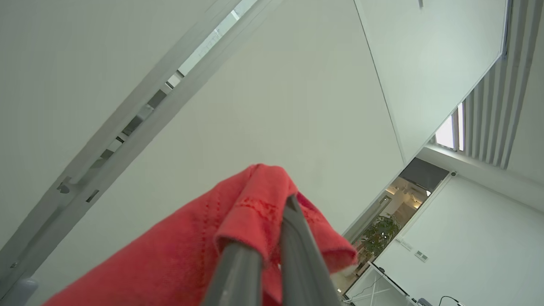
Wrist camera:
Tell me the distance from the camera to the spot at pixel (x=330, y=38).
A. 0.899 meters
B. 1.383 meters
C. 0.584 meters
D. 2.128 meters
C.

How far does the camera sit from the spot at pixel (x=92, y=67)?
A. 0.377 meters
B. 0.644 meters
A.

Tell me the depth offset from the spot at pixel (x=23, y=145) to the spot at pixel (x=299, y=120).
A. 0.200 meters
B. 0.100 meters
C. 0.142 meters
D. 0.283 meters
D.

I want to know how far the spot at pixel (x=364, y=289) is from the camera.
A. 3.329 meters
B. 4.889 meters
A.

